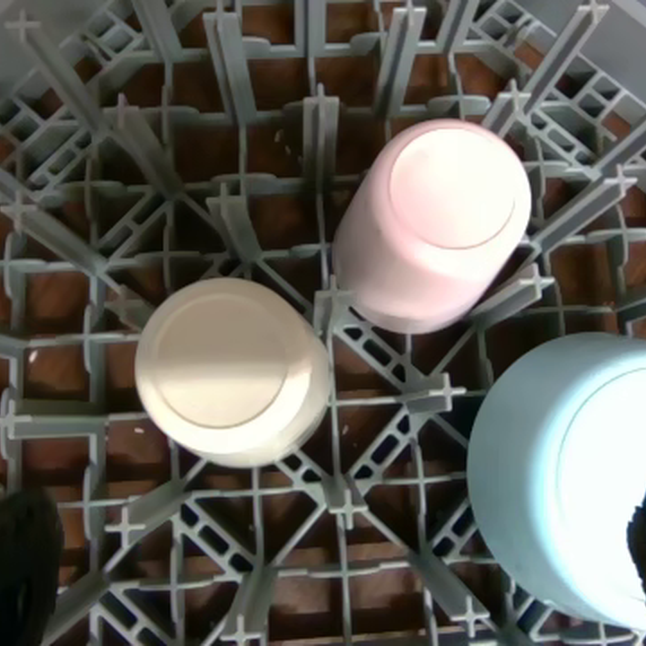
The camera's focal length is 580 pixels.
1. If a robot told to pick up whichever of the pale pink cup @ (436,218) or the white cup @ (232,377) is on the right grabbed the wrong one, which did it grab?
The white cup.
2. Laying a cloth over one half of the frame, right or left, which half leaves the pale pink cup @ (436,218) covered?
Right.
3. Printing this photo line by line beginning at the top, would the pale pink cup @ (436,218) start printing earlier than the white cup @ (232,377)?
Yes.
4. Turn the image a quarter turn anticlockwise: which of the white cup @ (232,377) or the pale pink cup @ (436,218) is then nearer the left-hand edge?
The pale pink cup.
